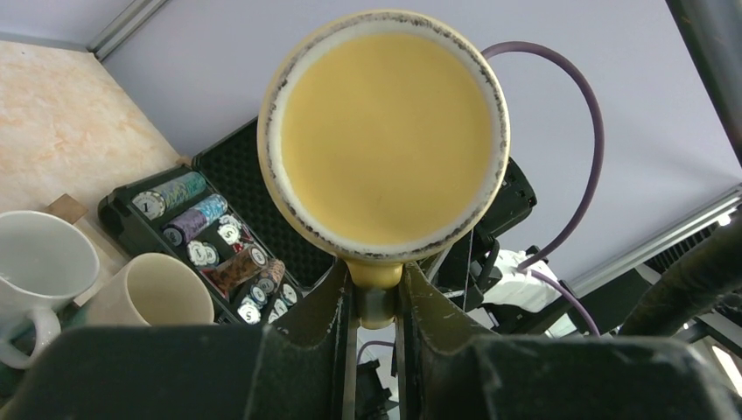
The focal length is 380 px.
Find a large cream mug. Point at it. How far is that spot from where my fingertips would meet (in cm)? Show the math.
Where the fingertips would meet: pixel (377, 259), depth ≈ 14.9 cm
Large cream mug: pixel (426, 187), depth ≈ 8.9 cm
Ahead = object depth - fingertip depth = 8.9 - 14.9 = -6.0 cm
Right of the fingertips ≈ 1.2 cm
Down from the fingertips ≈ -2.5 cm
Distance = √(ahead² + right² + down²) = √((-6.0)² + 1.2² + (-2.5)²) = 6.6 cm
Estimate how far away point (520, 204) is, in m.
0.290
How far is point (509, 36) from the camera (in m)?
0.731
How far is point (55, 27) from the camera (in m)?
0.633
